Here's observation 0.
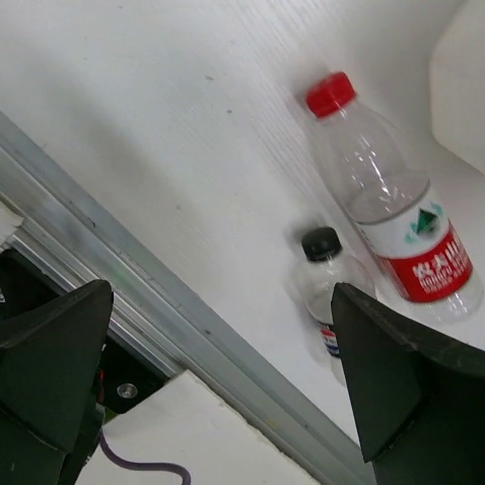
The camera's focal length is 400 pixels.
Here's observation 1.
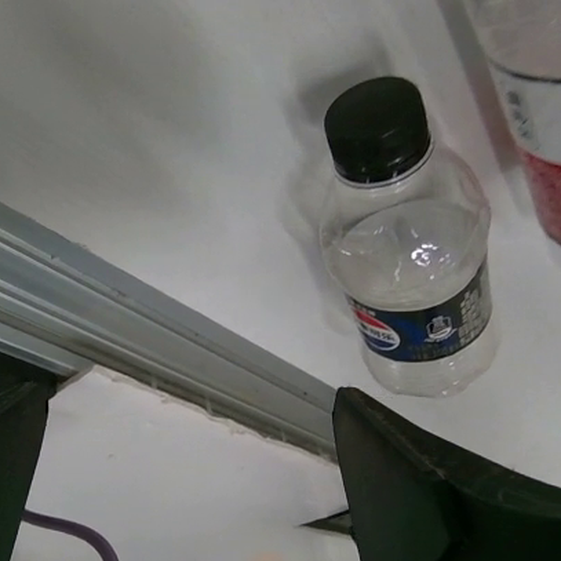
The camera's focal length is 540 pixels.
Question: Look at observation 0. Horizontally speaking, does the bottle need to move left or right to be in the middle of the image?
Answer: left

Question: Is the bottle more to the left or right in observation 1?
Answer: right

